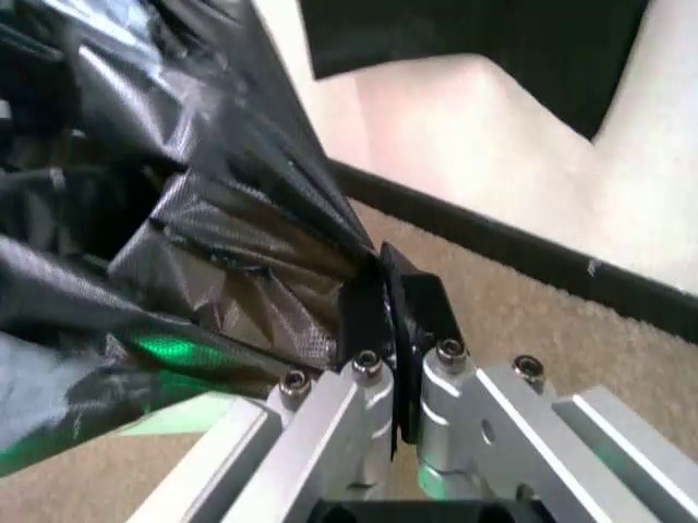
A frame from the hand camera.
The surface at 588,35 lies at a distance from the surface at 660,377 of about 29.7 centimeters.
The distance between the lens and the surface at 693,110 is 27.8 centimeters.
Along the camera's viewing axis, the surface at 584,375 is 38.2 centimeters out.
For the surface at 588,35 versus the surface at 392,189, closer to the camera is the surface at 588,35.
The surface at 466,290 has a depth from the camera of 45.9 centimeters.
